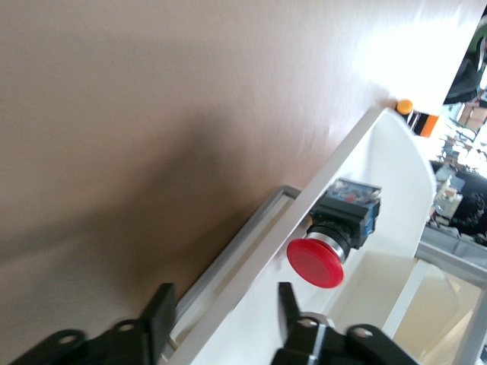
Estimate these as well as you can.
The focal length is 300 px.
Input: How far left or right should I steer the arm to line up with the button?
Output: Right 6 cm.
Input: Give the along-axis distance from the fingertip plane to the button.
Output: ~3 cm.
